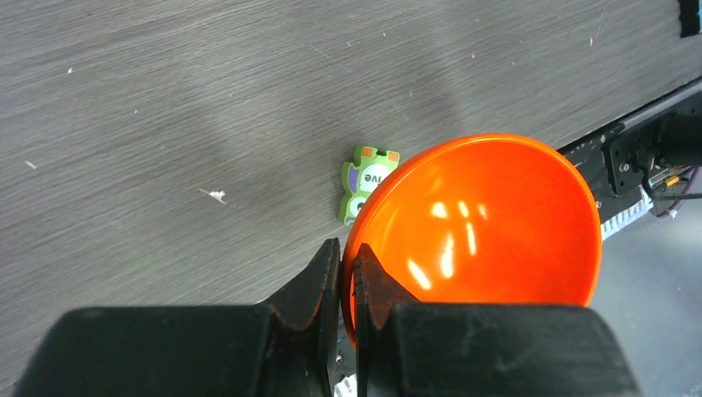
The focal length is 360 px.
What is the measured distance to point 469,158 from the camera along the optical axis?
153 millimetres

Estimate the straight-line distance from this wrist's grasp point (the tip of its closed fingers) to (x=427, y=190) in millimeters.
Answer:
45

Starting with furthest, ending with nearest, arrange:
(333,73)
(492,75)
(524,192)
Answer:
1. (492,75)
2. (333,73)
3. (524,192)

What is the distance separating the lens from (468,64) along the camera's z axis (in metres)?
0.343

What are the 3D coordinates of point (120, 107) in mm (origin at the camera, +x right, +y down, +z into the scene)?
(-165, -67, 253)

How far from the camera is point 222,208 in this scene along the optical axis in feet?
0.945

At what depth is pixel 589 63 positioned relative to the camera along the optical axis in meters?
0.395

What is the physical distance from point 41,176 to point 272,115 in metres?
0.166

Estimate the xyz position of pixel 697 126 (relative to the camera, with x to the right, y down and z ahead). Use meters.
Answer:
(0.393, -0.084, 0.401)

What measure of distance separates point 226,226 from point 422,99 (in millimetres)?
208

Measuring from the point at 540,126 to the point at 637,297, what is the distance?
0.308 metres

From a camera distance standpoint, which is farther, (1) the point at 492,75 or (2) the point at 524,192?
(1) the point at 492,75

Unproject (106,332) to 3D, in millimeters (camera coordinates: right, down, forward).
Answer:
(-22, 12, 32)

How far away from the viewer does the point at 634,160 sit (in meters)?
0.433

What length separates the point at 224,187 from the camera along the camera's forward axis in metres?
0.286

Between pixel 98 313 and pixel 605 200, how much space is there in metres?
0.522

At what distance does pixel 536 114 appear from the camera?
38.1 centimetres

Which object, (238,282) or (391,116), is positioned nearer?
(238,282)

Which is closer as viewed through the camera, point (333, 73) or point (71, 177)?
point (71, 177)

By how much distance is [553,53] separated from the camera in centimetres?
37.5

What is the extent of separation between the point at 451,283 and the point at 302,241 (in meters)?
0.169

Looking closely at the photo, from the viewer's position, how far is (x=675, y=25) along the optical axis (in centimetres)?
43.0

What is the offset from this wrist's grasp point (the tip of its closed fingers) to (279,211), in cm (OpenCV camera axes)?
(-5.8, -0.9, 15.5)

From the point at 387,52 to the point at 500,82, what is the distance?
12.8 cm

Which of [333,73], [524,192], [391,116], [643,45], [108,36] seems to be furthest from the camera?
[643,45]

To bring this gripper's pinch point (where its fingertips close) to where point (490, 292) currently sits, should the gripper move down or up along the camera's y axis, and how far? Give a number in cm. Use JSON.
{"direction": "down", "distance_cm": 2.7}

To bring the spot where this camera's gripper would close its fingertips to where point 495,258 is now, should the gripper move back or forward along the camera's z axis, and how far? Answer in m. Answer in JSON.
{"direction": "forward", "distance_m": 0.024}
